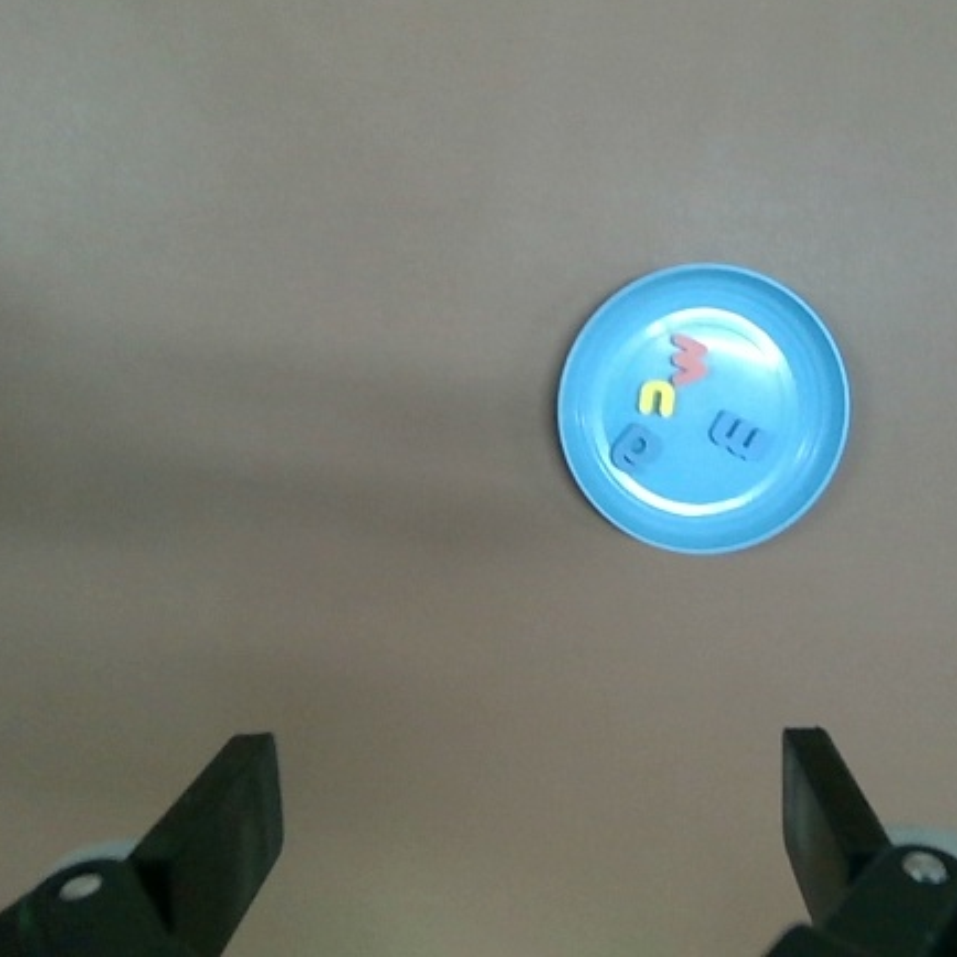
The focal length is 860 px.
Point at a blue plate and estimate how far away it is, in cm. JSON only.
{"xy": [704, 384], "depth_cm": 59.4}
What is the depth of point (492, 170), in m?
0.581
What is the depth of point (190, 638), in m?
0.628
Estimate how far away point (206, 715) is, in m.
0.635
